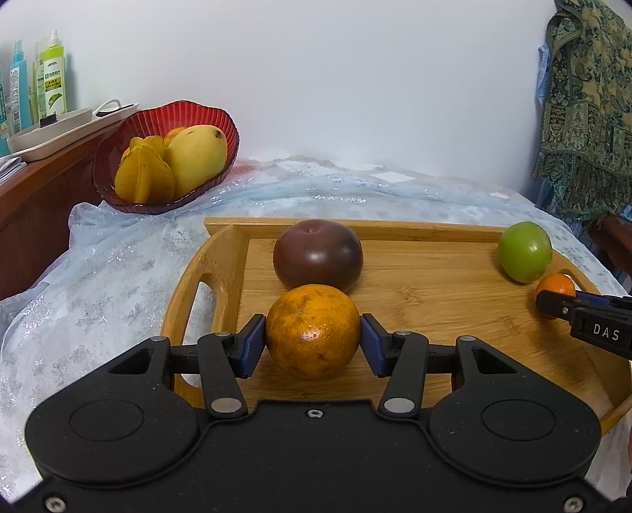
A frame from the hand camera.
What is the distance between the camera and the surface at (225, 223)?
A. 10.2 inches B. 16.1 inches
A.

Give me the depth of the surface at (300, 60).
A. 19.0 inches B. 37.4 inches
A.

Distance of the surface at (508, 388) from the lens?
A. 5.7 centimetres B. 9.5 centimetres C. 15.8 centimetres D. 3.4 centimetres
A.

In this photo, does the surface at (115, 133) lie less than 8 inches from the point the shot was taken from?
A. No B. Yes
A.

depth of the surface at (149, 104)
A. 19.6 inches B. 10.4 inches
A.

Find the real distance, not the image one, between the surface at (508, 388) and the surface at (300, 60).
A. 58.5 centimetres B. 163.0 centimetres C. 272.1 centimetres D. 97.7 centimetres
A.

